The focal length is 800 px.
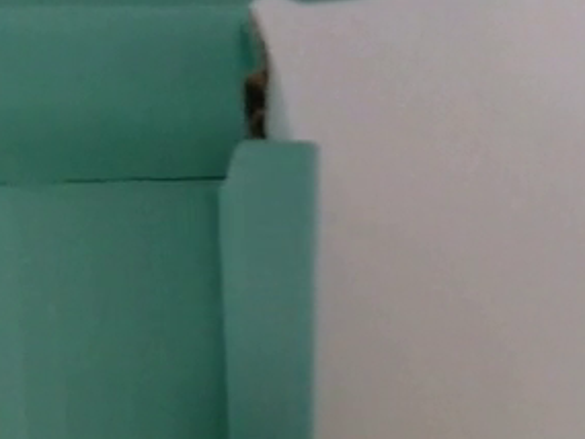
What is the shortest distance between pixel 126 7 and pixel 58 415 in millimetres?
50

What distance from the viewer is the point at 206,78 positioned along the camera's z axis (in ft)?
0.298

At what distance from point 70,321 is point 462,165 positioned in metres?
0.053

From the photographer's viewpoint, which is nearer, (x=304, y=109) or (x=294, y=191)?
(x=294, y=191)

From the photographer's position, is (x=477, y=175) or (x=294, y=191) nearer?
(x=294, y=191)

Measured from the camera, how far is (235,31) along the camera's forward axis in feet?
0.302

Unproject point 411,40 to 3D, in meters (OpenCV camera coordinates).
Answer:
(0.015, -0.023, 0.106)

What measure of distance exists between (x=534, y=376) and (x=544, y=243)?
0.059ft

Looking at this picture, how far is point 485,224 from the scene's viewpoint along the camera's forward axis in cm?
10.6

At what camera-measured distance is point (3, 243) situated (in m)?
0.089

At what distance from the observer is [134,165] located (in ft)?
0.298

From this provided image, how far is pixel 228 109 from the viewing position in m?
0.092

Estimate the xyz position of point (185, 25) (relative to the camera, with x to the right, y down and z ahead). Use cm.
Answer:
(-1.2, -2.1, 9.1)

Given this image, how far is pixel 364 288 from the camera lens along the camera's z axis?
0.104 meters

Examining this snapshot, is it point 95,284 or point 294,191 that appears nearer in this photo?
point 294,191

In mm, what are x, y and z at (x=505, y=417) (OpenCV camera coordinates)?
(29, 27, 106)

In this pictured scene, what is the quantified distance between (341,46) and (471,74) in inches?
0.68

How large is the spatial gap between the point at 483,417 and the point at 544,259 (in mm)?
23

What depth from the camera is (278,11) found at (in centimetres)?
10.4

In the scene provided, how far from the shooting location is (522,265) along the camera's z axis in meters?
0.107
